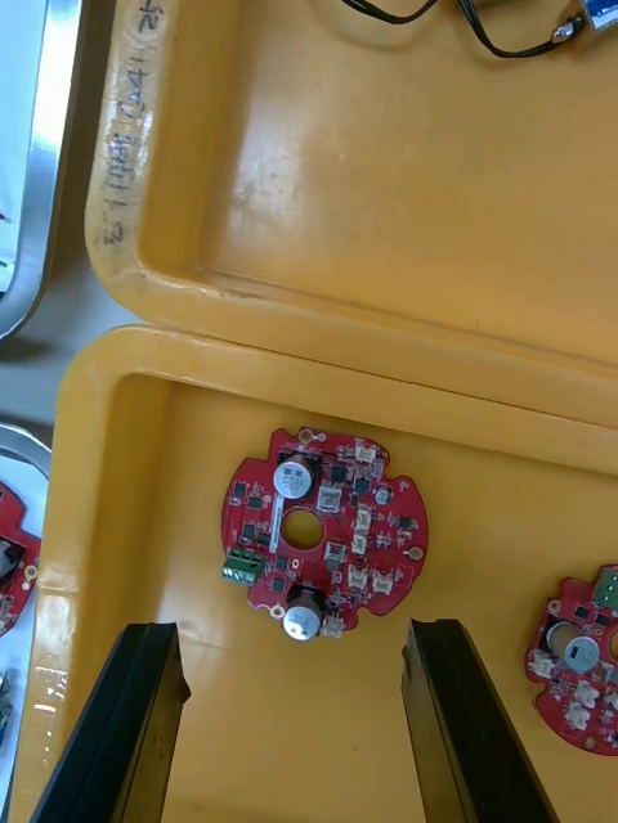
Looking at the circuit board seen at column 372, row 542 and the green terminal block seen at column 241, row 567, the one that is larger in real life is the circuit board.
compared to the circuit board seen at column 372, row 542, the silver cylindrical component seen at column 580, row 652 is more to the right in this shot.
The displacement taking the circuit board seen at column 372, row 542 to the green terminal block seen at column 241, row 567, expressed in the camera's left/right, up/down and forward/back, is 0.057 meters left, 0.011 meters down and 0.002 meters back.
